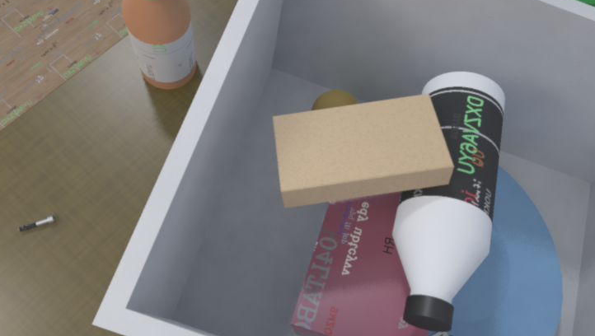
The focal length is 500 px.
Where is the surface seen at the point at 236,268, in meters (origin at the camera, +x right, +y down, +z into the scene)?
(-0.057, 0.095, 0.476)

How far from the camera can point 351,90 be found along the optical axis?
537 millimetres

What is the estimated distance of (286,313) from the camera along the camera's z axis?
46.9 cm

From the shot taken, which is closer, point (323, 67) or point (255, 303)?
point (255, 303)

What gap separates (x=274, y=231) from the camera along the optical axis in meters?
0.492

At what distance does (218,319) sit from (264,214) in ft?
0.348

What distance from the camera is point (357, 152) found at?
32.0 cm

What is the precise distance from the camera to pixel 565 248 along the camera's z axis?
1.729ft

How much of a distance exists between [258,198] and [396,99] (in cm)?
20.6

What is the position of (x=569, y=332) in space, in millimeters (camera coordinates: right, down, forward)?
(272, 164, 499)

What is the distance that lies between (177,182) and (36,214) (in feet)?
0.878

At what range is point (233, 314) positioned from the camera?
463 millimetres

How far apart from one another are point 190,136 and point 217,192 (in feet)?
0.594

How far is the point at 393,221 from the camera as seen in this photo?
0.388m

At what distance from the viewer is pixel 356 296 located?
1.193 ft

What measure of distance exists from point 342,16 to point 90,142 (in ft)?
0.898

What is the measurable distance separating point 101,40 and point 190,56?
0.979 m

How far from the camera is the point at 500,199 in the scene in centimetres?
51.4

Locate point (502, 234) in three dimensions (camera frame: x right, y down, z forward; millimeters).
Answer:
(206, 67, 503)
